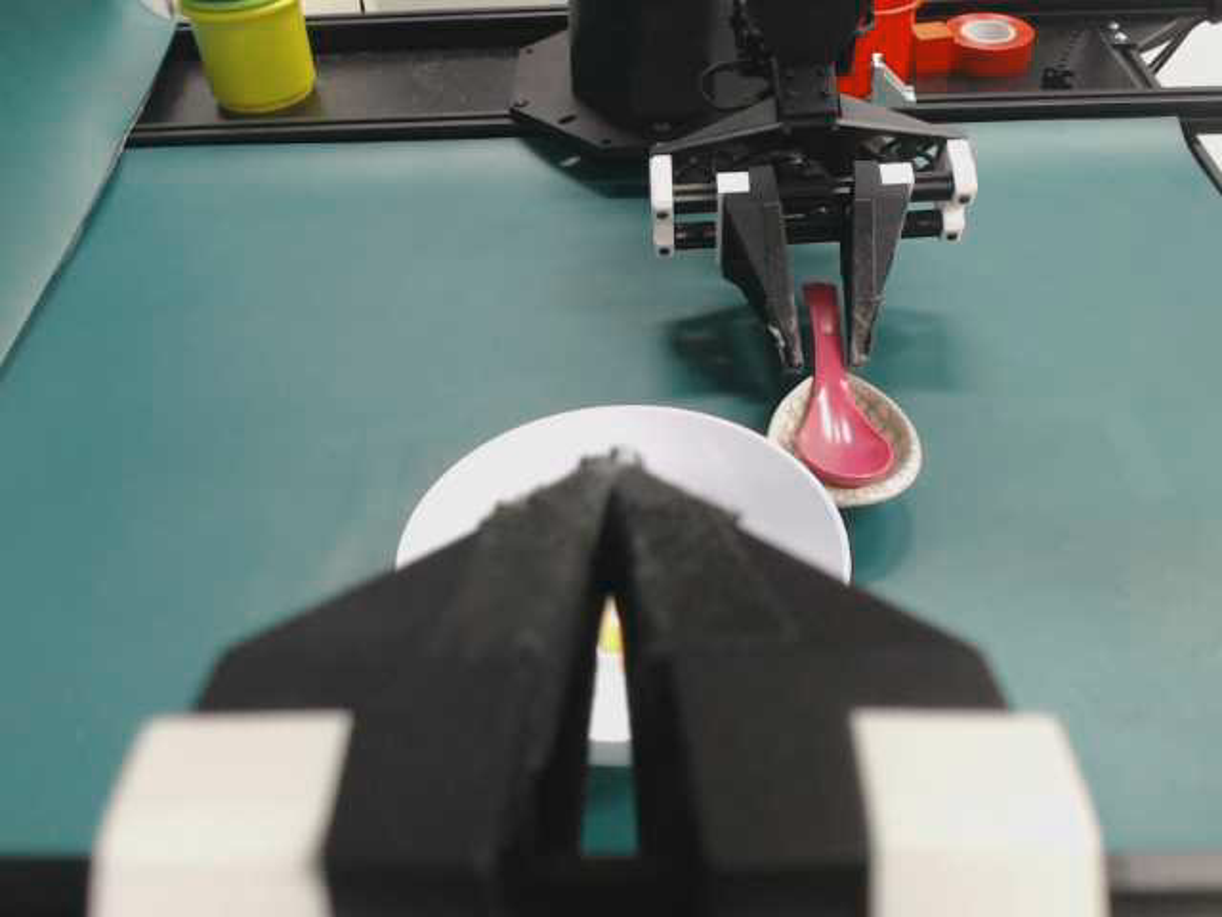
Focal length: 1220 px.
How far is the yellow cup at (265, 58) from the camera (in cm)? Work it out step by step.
Actual size: about 7.2 cm
Edge pixels: (201, 58), (314, 58)
Size in the image = 314 - 201 = 113 px
Depth = focal length * actual size / size in the image = 1220 * 7.2 / 113 = 77.7 cm
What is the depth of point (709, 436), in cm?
48.1
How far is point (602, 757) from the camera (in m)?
0.39
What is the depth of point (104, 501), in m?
0.53
